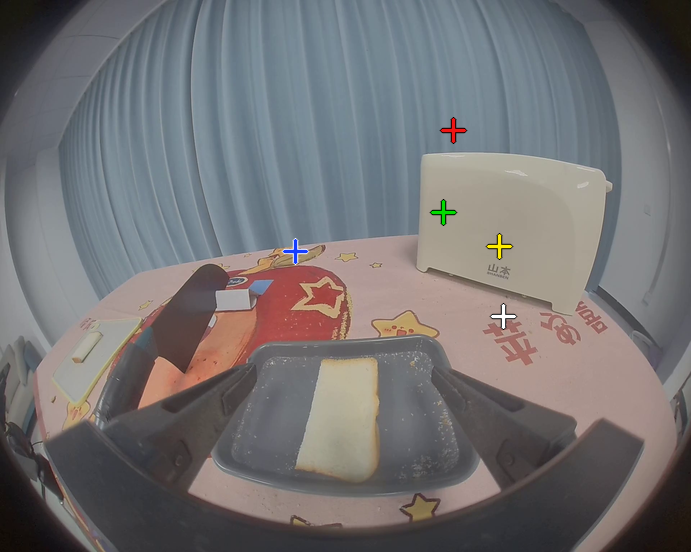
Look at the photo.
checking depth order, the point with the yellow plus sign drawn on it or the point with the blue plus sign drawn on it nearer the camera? the point with the yellow plus sign drawn on it
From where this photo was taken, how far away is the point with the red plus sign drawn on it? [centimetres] 66.1 centimetres
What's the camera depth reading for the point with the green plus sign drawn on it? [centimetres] 20.6 centimetres
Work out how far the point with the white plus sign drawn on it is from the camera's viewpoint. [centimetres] 16.0 centimetres
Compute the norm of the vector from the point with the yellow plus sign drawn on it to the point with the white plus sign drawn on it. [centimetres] 7.6 centimetres
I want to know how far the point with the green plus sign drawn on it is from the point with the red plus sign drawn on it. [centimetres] 85.7 centimetres
